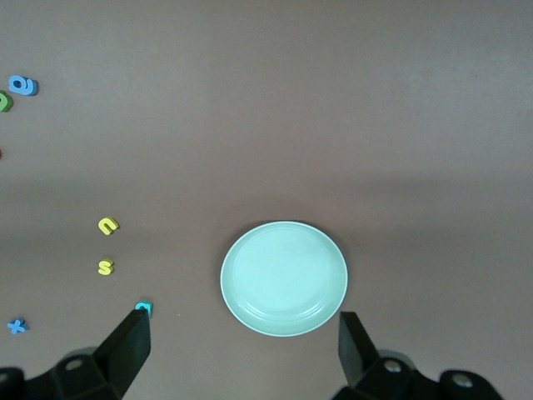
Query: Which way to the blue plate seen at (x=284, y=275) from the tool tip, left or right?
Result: Right.
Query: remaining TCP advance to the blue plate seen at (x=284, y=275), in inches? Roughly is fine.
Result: 14 in.
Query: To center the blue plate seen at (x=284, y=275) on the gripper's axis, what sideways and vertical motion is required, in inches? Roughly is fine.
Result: 2 in right / 4 in down.
